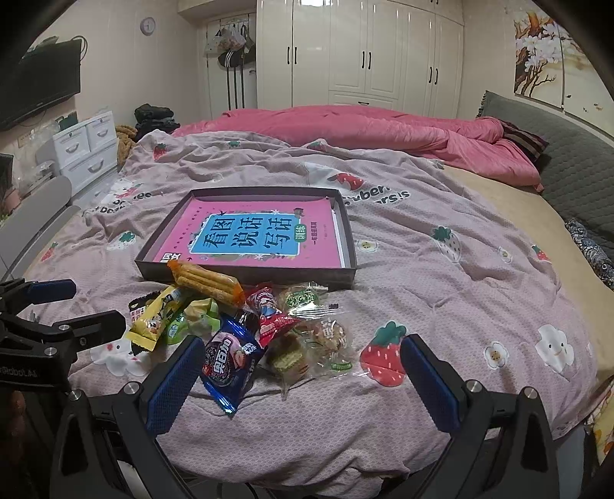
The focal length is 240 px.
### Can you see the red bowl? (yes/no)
no

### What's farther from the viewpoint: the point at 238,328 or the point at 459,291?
point at 459,291

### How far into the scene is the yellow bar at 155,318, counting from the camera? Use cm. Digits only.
20.2

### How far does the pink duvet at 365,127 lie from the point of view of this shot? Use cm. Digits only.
74.0

